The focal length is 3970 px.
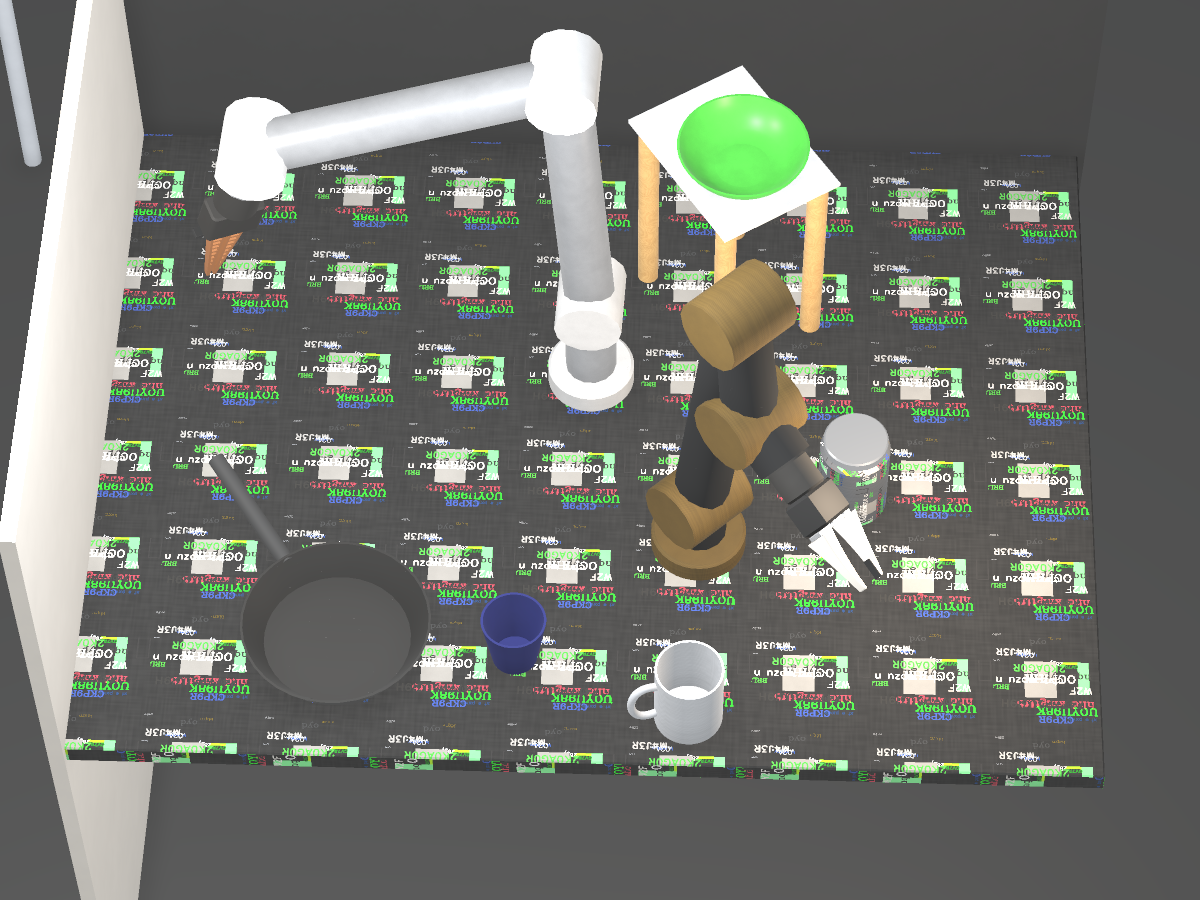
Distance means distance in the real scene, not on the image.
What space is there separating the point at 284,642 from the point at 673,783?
2.998ft

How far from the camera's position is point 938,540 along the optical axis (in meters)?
5.100

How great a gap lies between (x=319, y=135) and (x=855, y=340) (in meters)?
0.870

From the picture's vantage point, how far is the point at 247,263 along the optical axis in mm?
5363

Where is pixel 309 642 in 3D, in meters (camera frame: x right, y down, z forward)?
(-0.367, 0.243, 5.011)

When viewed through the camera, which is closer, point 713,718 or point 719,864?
point 713,718

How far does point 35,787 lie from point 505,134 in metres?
1.180

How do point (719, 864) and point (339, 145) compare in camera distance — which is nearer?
point (339, 145)

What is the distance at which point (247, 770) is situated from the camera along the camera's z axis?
5.750 metres

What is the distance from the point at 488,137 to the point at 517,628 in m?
0.809

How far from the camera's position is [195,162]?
17.928 ft

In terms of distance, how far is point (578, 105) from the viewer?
472.0cm

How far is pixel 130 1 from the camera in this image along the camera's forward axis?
17.283ft

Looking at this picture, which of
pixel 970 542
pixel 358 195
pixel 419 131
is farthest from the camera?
pixel 358 195

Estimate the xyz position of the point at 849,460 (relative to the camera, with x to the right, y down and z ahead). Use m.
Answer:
(0.315, 0.013, 5.003)

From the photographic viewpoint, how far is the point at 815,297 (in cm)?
523.0

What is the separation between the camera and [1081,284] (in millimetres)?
5336
